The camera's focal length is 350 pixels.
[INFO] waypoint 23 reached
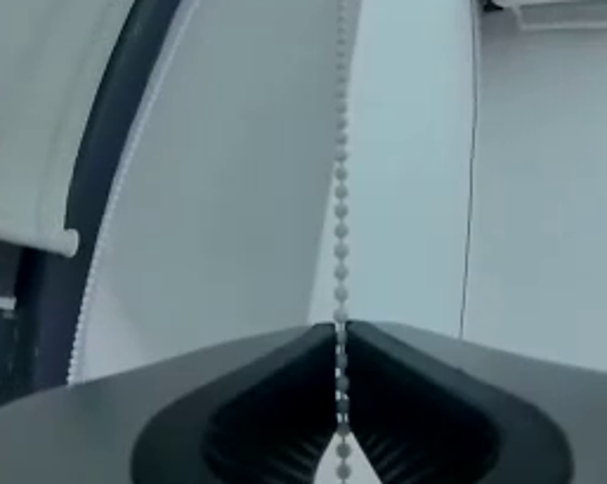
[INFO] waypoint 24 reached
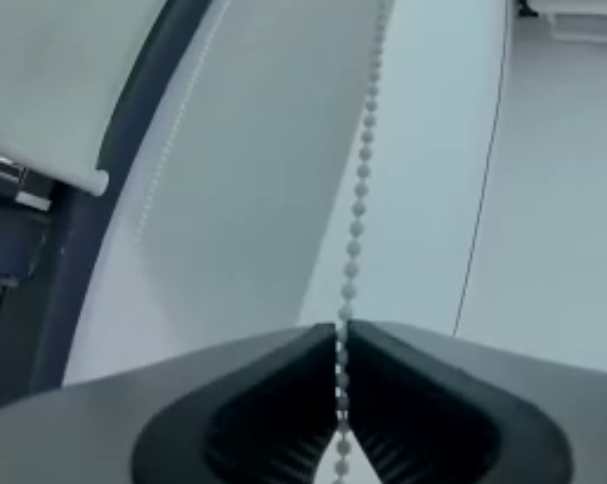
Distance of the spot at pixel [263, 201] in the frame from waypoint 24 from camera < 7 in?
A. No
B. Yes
A
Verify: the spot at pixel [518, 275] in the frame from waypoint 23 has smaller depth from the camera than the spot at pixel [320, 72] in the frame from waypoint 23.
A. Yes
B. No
B
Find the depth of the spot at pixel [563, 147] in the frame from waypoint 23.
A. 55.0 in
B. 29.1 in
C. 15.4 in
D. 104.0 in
A
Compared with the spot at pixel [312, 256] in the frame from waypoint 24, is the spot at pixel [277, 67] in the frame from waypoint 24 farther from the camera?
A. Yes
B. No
A
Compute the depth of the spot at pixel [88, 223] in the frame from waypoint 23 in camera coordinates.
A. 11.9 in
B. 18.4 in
A
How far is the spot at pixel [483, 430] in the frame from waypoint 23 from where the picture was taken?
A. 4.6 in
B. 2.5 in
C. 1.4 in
B
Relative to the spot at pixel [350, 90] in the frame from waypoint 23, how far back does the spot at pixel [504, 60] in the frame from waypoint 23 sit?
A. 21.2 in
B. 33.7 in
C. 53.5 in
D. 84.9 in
C
